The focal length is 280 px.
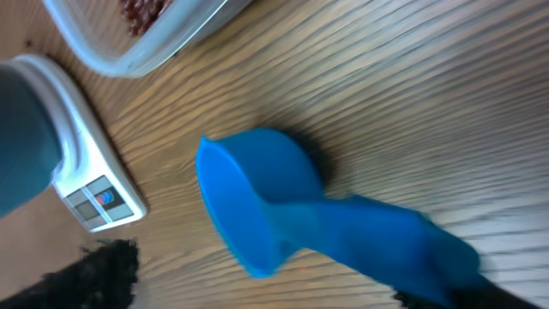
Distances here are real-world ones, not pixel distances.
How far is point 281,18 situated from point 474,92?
0.368 feet

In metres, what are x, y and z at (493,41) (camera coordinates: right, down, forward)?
(0.101, -0.051, 0.125)

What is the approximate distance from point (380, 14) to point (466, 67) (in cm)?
4.9

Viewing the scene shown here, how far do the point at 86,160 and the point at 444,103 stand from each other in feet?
1.108

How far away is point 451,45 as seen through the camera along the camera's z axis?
13.3 cm

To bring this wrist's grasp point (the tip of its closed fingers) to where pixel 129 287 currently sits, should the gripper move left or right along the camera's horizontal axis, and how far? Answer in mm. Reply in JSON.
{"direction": "left", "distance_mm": 46}

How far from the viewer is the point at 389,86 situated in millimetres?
152

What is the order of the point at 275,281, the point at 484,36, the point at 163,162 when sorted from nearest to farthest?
the point at 484,36
the point at 275,281
the point at 163,162

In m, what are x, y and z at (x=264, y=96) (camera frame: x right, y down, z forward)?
(-0.005, -0.039, 0.193)

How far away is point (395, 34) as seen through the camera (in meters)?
0.142

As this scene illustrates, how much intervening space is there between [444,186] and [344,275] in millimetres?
103

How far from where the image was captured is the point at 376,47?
149 millimetres

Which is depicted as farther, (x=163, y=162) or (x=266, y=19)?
(x=163, y=162)

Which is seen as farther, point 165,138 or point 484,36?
point 165,138

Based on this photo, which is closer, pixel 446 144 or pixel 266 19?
pixel 446 144

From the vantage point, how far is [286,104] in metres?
0.187

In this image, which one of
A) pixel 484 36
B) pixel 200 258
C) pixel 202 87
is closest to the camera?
pixel 484 36

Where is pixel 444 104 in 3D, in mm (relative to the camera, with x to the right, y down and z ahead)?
(89, -25, 143)

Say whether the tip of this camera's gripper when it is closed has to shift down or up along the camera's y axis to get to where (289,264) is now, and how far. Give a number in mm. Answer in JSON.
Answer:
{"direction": "down", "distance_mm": 61}

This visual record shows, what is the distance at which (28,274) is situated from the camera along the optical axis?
2.371 feet

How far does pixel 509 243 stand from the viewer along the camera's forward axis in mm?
149

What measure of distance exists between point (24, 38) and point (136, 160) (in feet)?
0.676

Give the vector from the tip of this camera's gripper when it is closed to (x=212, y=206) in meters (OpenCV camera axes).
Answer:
(-0.040, 0.001, 0.094)

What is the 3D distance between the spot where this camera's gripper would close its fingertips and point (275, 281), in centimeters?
17.9

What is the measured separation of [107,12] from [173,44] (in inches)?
6.36

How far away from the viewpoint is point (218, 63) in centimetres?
20.3

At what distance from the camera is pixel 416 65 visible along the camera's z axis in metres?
0.143
